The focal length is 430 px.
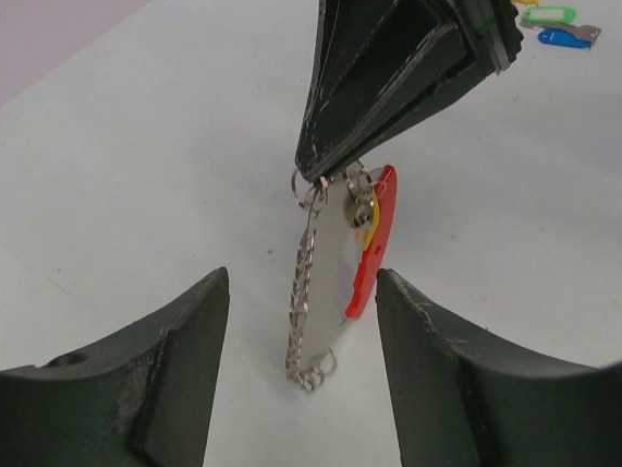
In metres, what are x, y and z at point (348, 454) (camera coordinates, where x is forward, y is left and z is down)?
(0.256, -0.022, 0.132)

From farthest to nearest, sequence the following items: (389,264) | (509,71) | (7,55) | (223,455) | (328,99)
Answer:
(7,55) > (509,71) > (389,264) > (223,455) > (328,99)

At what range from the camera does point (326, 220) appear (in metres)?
0.196

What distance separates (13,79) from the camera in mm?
535

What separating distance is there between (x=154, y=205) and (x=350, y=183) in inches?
10.01

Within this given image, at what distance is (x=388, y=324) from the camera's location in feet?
0.441

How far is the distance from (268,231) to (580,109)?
0.957 feet

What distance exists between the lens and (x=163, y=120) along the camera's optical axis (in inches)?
18.05

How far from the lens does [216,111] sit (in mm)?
451

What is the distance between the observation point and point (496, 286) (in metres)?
0.298

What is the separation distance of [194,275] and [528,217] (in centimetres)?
26.4

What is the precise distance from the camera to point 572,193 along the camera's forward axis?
0.327 metres

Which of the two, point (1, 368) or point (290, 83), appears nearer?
point (1, 368)

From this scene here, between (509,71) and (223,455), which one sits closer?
(223,455)

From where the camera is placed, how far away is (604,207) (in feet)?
1.039

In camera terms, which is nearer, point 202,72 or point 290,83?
point 290,83

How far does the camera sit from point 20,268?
379mm

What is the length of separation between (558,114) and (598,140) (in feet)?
0.133

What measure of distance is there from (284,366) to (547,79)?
35.1 centimetres

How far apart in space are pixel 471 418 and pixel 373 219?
161 mm

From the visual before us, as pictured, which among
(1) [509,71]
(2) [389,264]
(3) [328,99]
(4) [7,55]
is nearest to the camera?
(3) [328,99]

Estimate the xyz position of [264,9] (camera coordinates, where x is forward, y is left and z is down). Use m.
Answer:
(0.548, 0.061, -0.292)

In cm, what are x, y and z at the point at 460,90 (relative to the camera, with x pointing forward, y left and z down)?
(17.9, -6.3, -6.1)
